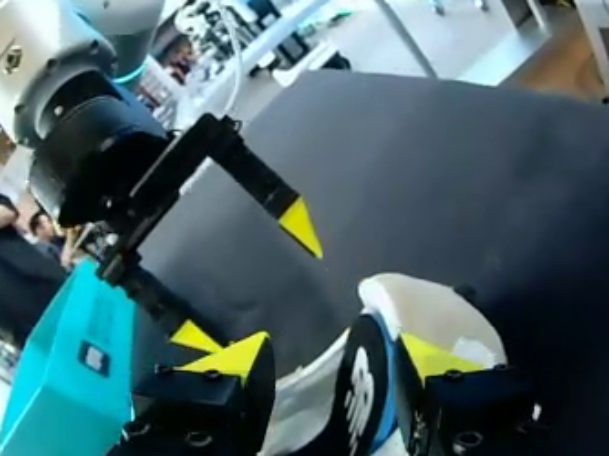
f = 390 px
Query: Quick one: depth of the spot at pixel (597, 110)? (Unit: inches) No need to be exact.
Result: 10
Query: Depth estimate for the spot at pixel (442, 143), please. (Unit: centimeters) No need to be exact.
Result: 39
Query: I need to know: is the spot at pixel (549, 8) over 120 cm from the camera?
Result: Yes.
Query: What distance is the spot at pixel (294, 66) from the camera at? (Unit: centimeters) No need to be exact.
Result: 312
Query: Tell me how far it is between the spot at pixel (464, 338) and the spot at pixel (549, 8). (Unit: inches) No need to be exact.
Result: 87
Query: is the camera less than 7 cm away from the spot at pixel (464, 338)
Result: No.
